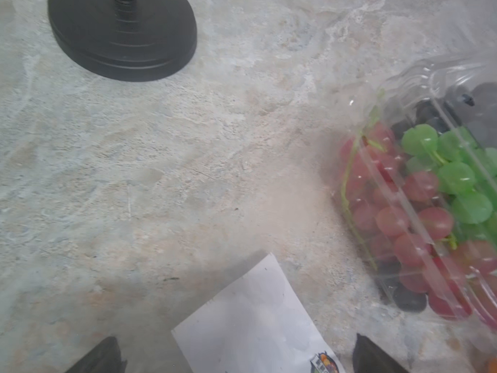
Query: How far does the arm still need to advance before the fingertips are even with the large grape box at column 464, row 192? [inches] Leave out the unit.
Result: 2.7
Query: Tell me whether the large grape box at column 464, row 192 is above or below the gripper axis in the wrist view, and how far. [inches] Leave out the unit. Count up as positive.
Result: 1.2
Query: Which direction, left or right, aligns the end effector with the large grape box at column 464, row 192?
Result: right
